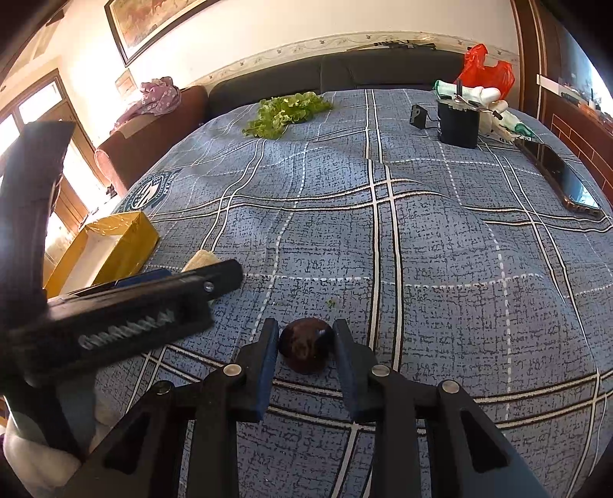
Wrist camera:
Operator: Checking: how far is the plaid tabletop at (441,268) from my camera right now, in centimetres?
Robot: From the lens, the plaid tabletop at (441,268) is about 13.2 cm away.
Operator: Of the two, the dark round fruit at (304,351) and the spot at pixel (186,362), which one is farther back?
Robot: Of the pair the dark round fruit at (304,351) and the spot at pixel (186,362), the one farther out is the spot at pixel (186,362).
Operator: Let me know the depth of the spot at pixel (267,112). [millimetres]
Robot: The depth of the spot at pixel (267,112) is 395 mm.
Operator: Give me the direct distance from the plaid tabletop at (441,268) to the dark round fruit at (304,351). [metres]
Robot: As the crow flies, the plaid tabletop at (441,268) to the dark round fruit at (304,351) is 0.099 m.
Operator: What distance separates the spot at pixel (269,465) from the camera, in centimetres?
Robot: The distance between the lens and the spot at pixel (269,465) is 8.7 cm.
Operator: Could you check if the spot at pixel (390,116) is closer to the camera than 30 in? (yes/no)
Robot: yes
